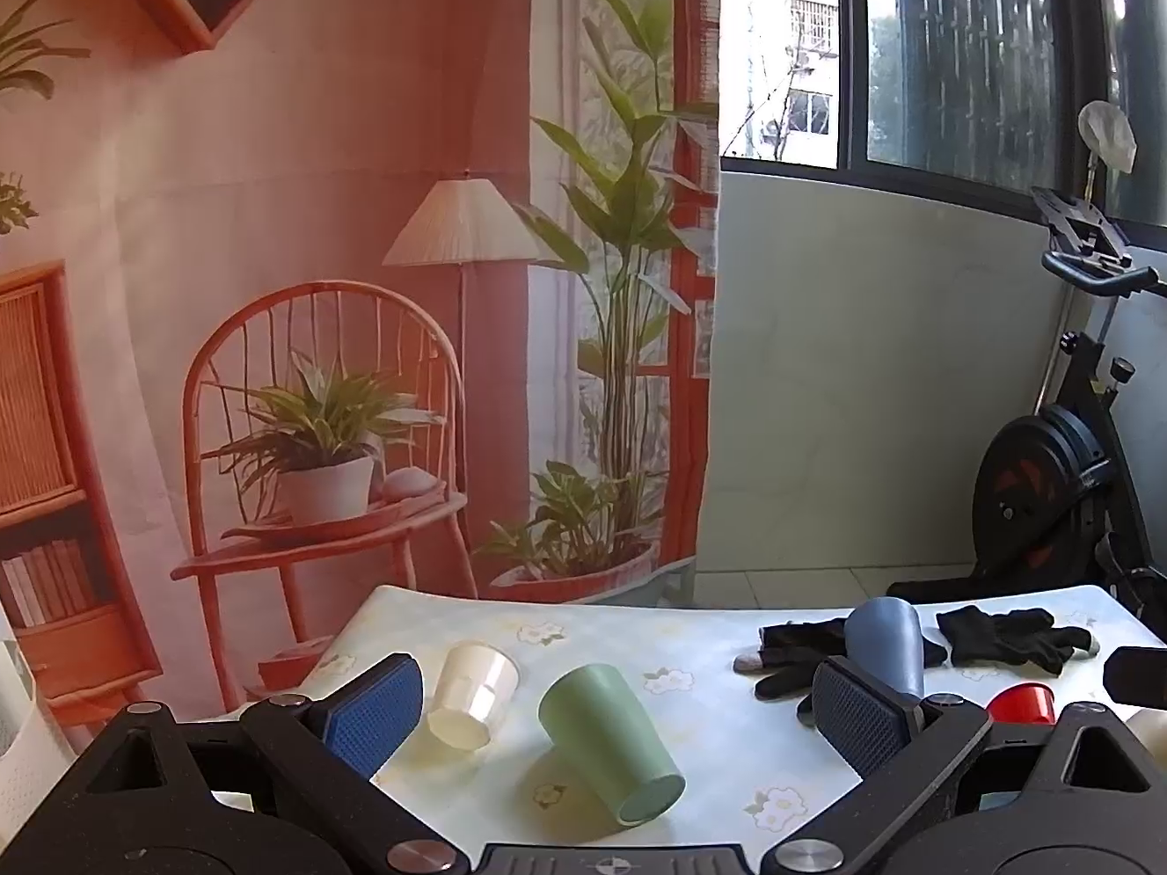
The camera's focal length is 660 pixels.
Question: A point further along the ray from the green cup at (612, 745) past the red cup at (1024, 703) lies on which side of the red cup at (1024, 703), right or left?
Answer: Right.

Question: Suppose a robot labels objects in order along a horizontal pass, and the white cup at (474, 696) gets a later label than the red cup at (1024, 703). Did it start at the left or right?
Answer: Right.

